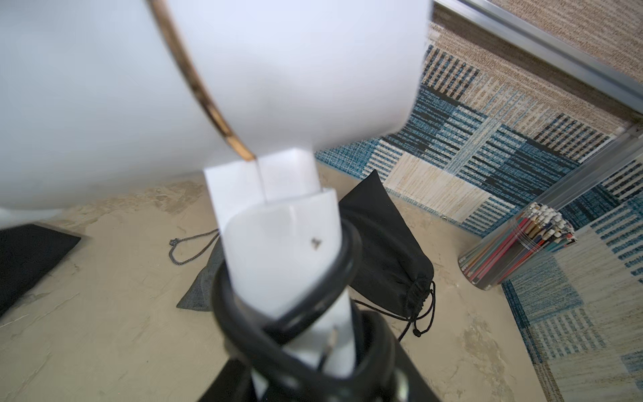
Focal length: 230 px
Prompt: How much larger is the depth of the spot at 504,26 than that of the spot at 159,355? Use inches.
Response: 4.9

